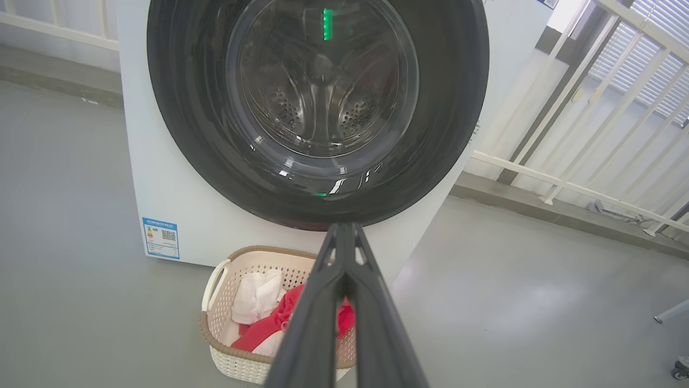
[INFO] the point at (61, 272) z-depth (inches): 21
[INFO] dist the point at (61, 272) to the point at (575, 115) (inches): 90
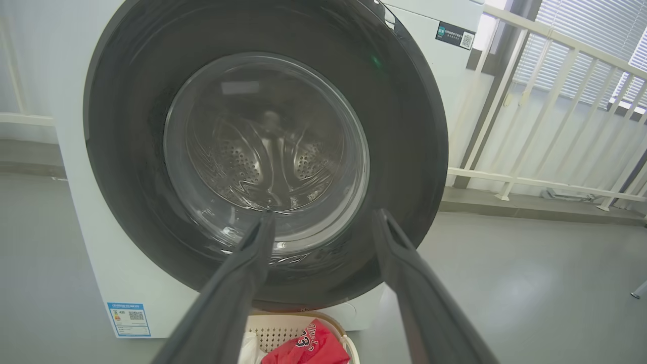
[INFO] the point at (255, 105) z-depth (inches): 17
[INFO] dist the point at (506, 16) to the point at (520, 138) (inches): 30
